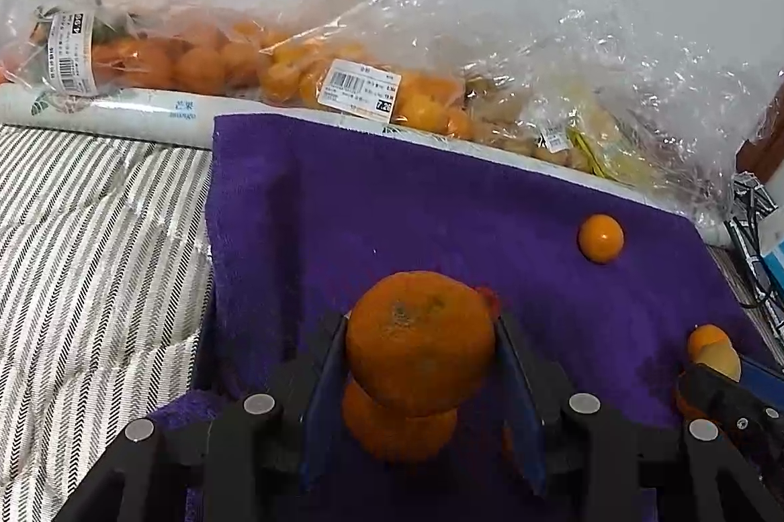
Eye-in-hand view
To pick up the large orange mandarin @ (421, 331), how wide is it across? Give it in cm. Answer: 3.9 centimetres
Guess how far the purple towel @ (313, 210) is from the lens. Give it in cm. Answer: 20.9 centimetres
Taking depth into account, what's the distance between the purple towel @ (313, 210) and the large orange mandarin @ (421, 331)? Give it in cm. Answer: 12.7 centimetres
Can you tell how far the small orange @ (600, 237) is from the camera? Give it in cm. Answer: 25.4 centimetres
